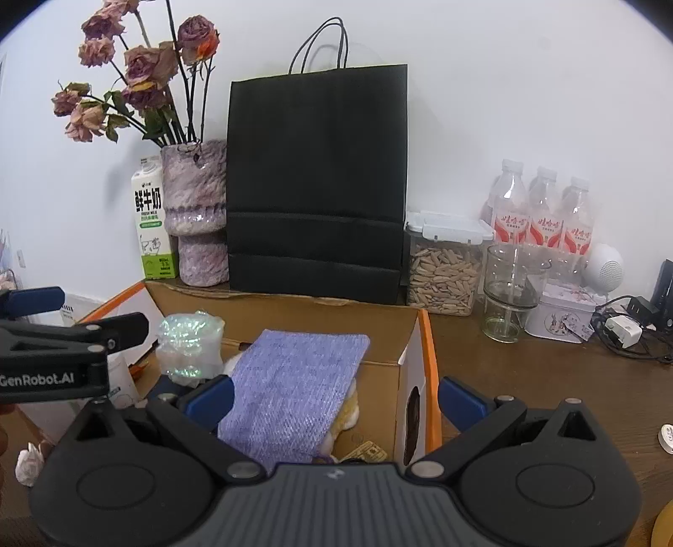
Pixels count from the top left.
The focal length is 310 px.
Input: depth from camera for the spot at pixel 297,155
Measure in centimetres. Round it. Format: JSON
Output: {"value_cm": 37}
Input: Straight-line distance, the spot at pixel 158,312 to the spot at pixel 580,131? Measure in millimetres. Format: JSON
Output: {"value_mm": 681}
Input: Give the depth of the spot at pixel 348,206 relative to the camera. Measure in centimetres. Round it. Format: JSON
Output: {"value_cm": 38}
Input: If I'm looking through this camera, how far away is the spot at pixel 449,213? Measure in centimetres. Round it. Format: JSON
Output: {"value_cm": 46}
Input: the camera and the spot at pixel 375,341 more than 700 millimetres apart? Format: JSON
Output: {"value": false}
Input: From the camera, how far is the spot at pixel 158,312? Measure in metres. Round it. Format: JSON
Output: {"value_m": 0.35}
